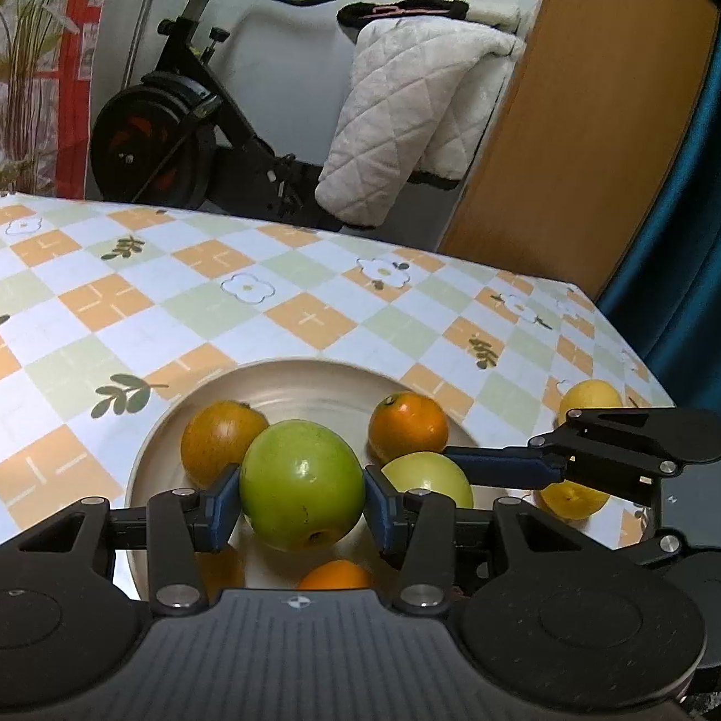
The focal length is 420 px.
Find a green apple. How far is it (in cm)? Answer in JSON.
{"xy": [304, 477], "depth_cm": 13.0}
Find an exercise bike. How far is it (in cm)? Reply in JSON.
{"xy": [176, 139], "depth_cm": 96.8}
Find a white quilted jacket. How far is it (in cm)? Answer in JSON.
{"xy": [409, 117], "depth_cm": 64.4}
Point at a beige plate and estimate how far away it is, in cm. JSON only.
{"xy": [287, 377], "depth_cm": 23.8}
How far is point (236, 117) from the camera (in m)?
0.93
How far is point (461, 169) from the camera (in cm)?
72.8
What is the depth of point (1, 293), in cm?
25.6
